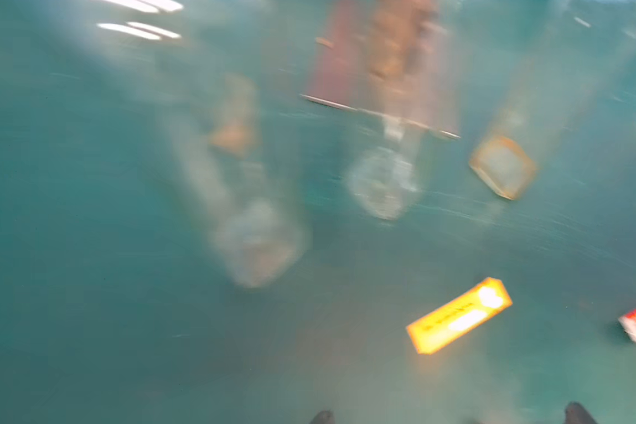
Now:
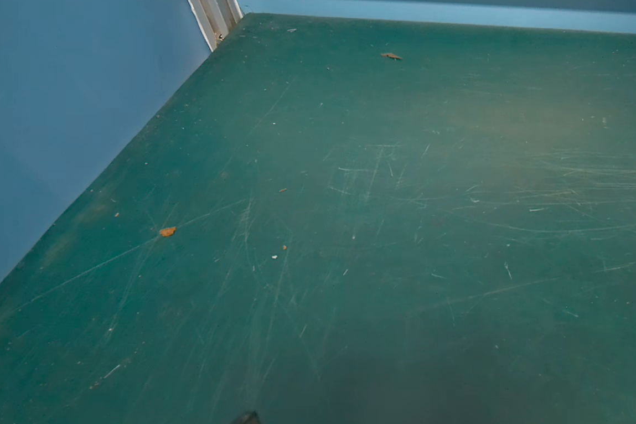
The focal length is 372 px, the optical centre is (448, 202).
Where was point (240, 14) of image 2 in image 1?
out of view
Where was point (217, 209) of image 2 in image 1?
out of view
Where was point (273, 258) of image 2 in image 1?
out of view
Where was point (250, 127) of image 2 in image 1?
out of view
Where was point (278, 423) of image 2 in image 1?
out of view
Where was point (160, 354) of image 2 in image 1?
out of view
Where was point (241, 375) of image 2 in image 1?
out of view
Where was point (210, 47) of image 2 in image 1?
out of view
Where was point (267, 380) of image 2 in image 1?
out of view
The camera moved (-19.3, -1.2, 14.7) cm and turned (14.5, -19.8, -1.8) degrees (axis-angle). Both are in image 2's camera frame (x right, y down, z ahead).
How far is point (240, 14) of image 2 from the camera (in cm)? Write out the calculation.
In image 1: out of view, so can't triangulate
Depth by eye ≈ 39.8 cm
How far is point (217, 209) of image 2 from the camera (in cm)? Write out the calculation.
In image 1: out of view, so can't triangulate
Depth by eye ≈ 22.6 cm
